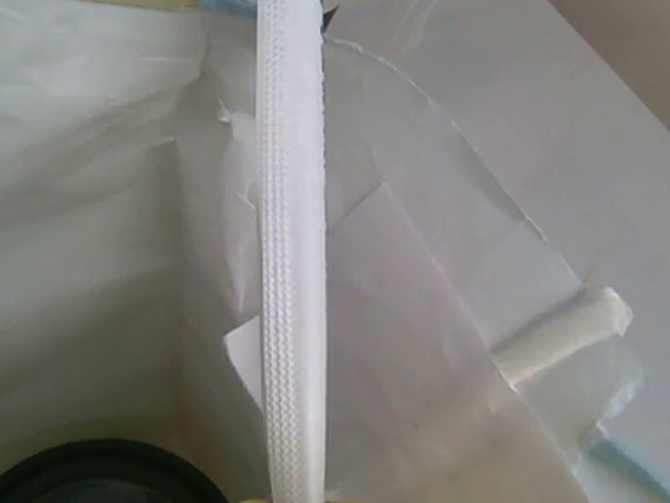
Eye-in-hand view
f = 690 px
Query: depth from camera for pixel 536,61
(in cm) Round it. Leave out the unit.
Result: 61
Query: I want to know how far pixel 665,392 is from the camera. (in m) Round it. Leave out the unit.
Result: 0.45
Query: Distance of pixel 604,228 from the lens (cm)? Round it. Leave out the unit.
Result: 52
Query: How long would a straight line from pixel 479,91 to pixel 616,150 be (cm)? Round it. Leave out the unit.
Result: 12
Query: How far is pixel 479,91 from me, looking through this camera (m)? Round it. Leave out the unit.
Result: 0.56
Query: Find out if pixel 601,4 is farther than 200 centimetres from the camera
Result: no
